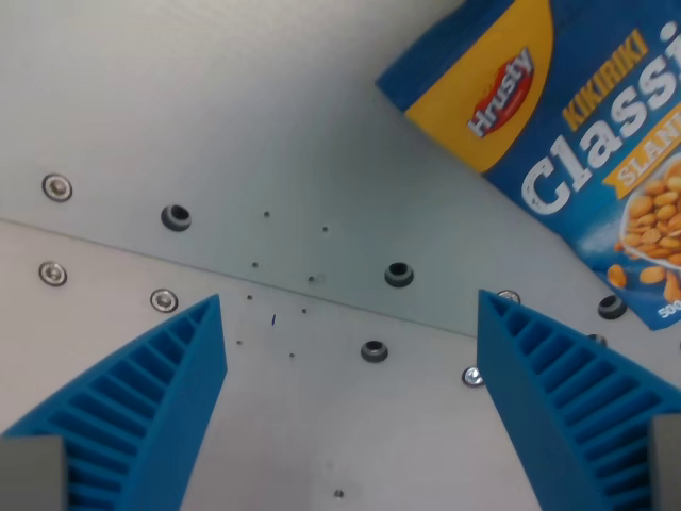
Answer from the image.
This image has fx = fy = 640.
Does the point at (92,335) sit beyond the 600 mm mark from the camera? No.
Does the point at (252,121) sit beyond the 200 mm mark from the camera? Yes.
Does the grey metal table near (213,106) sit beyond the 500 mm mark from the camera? No.
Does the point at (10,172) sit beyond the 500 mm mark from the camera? No.
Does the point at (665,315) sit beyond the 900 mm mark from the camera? No.
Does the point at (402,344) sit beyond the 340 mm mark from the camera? Yes.
